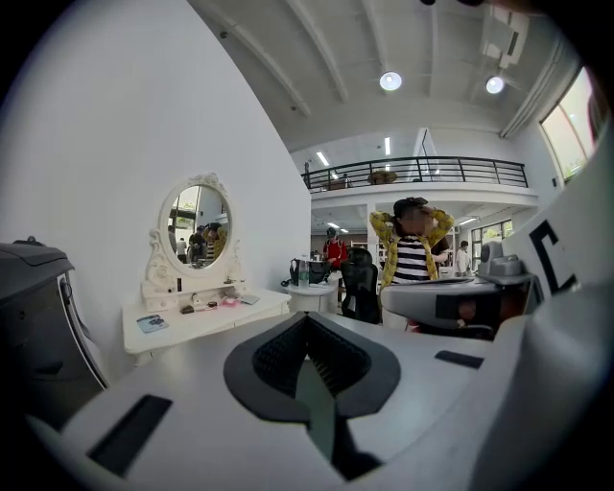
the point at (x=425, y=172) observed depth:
3.20m
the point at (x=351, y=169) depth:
4.13m
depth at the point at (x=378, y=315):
1.26m
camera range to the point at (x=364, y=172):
3.98m
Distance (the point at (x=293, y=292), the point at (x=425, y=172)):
4.68m
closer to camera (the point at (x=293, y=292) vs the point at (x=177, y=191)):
the point at (x=177, y=191)
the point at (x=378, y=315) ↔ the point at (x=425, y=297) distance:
1.49m
